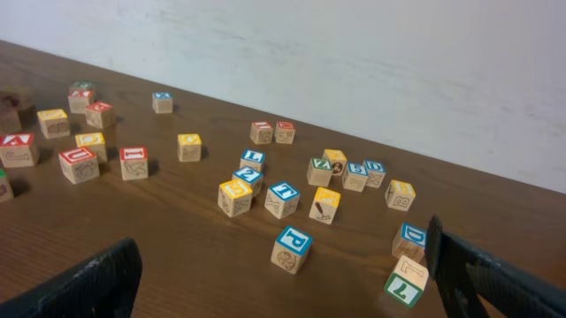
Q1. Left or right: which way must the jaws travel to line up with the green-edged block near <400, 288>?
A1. The lateral correction needed for the green-edged block near <400, 288> is to the right.

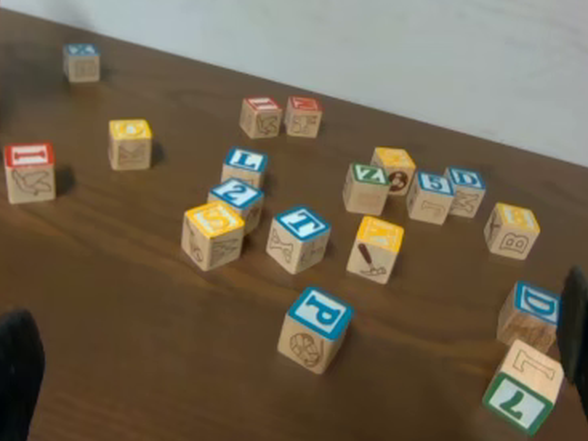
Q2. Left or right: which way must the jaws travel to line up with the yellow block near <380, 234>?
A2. The lateral correction needed for the yellow block near <380, 234> is to the right.

